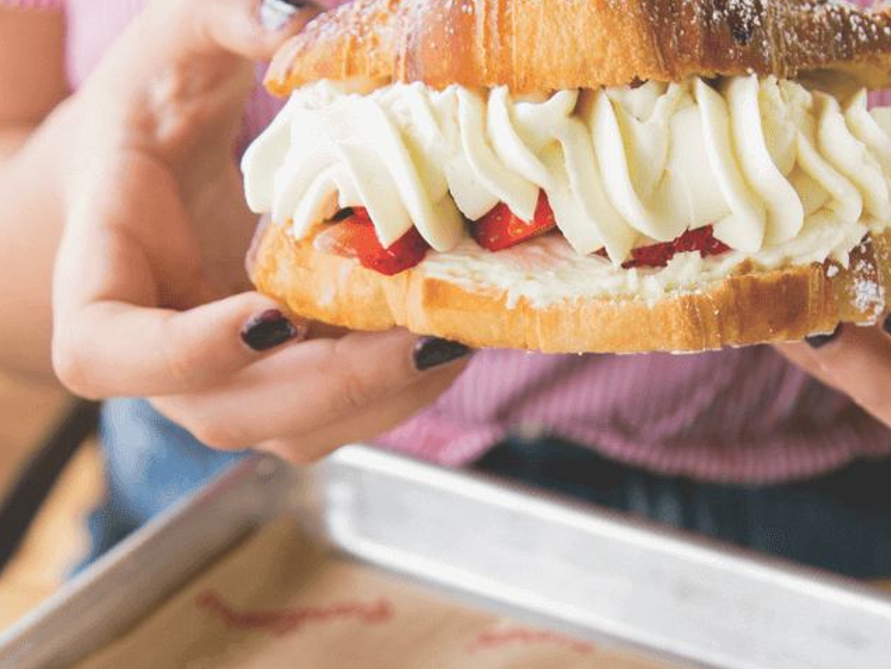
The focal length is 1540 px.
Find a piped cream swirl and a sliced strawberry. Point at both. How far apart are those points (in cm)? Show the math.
Piped cream swirl: pixel (596, 165), depth ≈ 35.2 cm
Sliced strawberry: pixel (369, 247), depth ≈ 35.8 cm
Difference in the image plane ≈ 5.6 cm
Depth difference = 35.8 − 35.2 = 0.6 cm
Total distance = √(difference in the image plane² + depth difference²) = √(5.6² + 0.6²) = 5.6 cm
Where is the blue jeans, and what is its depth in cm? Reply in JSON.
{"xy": [775, 518], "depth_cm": 51.4}
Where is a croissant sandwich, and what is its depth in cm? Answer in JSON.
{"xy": [596, 157], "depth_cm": 35.2}
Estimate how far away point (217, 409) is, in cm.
37.9
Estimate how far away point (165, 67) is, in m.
0.41
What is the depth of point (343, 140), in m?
0.36
